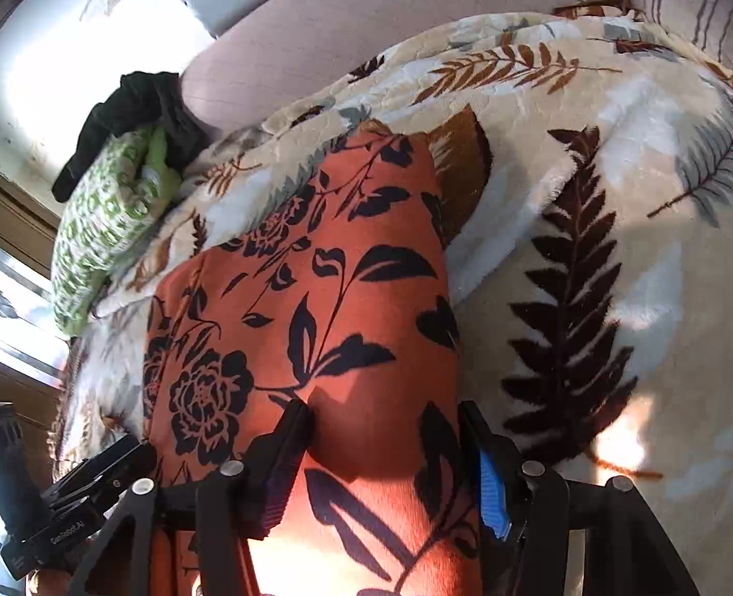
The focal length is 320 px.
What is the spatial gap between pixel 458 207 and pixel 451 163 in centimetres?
4.4

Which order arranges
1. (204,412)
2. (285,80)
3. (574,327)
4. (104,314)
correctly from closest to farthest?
(574,327), (204,412), (285,80), (104,314)

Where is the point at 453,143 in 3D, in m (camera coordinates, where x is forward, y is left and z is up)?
(0.215, -0.064, 0.118)

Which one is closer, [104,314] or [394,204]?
[394,204]

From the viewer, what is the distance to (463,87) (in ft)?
0.788

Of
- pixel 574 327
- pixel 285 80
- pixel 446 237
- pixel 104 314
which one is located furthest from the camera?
pixel 104 314

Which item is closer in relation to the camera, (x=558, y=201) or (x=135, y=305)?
(x=558, y=201)

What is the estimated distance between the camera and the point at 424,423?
88 millimetres

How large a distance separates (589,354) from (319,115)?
357 millimetres

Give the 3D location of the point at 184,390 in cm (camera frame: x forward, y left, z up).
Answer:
(16.1, 10.8, -5.2)

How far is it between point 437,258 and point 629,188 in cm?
13.2

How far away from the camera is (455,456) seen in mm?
85

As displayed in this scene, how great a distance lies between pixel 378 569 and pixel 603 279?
153mm

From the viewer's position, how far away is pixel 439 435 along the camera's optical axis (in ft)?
0.286

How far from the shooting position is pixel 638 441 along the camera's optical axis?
83 millimetres

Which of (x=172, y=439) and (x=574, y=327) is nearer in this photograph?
(x=574, y=327)

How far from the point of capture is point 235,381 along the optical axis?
0.142 metres

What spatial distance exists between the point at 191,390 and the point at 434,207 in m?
0.162

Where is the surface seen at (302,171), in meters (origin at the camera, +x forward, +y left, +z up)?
(0.295, 0.064, 0.125)

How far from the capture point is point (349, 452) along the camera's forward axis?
0.089 metres

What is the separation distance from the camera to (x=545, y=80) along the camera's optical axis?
19.1cm

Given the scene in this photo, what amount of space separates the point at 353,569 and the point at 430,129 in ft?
0.924

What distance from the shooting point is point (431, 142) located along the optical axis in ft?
0.745
